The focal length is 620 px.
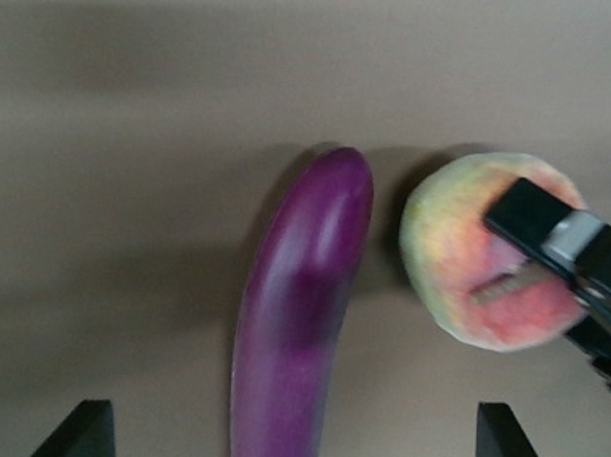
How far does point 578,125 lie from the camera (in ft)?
0.946

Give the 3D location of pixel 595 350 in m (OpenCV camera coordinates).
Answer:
(0.119, 0.050, 0.248)

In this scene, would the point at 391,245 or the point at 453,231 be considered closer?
the point at 453,231

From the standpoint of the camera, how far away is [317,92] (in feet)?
0.769

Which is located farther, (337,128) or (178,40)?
(337,128)

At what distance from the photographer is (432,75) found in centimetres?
24.9

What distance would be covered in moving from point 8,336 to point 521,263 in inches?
7.55

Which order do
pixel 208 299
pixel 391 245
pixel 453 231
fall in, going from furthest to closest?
pixel 391 245, pixel 208 299, pixel 453 231

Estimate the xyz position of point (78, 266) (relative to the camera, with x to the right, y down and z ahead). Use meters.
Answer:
(-0.082, 0.013, 0.228)

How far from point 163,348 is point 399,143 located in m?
0.128

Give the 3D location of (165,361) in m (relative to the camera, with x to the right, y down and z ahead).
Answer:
(-0.056, 0.054, 0.256)

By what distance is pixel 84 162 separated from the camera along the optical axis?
8.44 inches

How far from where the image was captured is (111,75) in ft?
0.674

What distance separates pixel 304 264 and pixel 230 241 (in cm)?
4.1

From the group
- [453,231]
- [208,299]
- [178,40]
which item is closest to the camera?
[178,40]

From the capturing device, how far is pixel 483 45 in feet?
0.826

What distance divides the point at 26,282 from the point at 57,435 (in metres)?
0.103

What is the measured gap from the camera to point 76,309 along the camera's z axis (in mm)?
234

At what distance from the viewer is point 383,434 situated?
319 millimetres

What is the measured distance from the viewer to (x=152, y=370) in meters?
0.256

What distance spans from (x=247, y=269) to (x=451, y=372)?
0.434ft

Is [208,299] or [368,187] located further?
[208,299]

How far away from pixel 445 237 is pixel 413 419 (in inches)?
5.22
